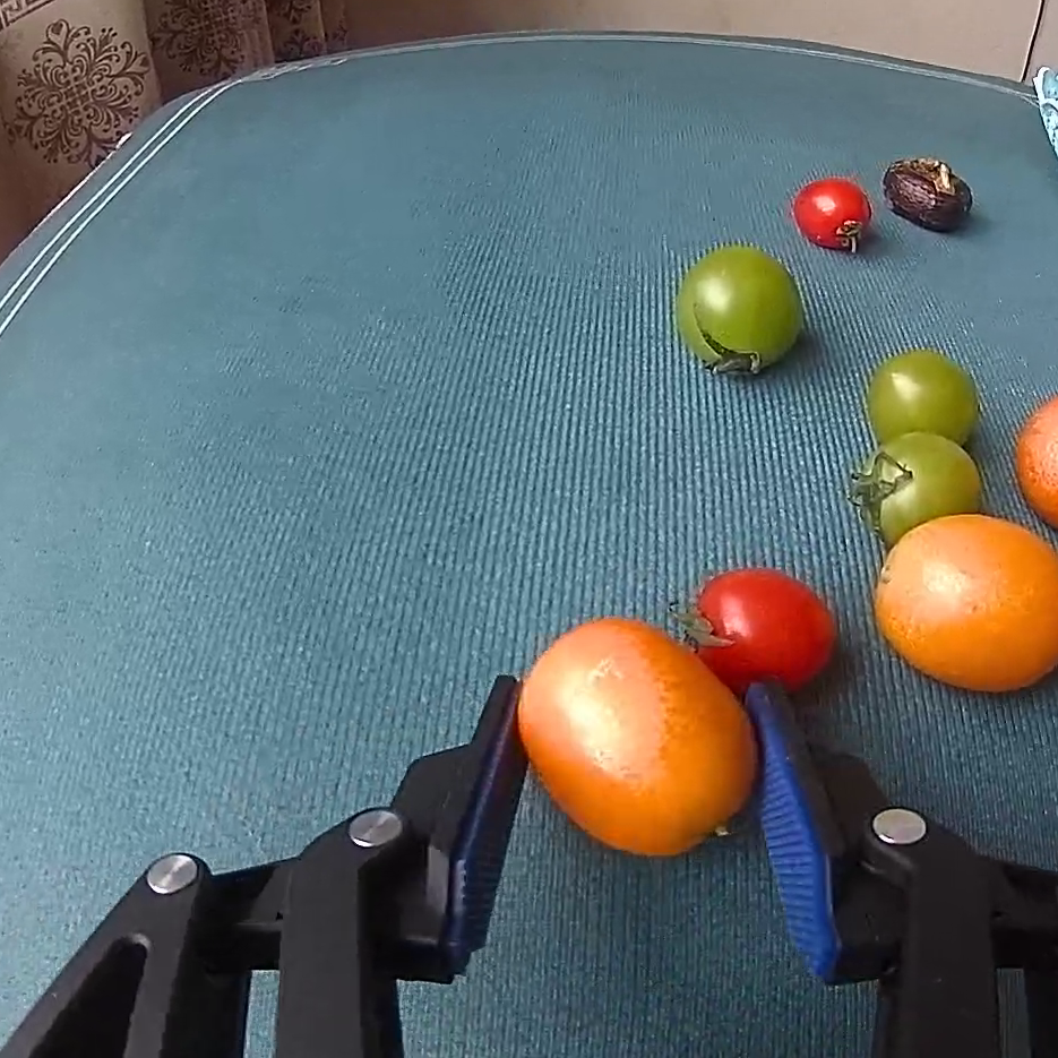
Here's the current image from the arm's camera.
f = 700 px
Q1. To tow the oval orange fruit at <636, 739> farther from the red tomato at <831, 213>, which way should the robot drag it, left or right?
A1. left

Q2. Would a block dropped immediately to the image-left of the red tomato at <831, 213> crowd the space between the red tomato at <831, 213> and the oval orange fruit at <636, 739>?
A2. yes

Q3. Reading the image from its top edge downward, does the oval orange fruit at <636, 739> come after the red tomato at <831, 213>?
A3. yes

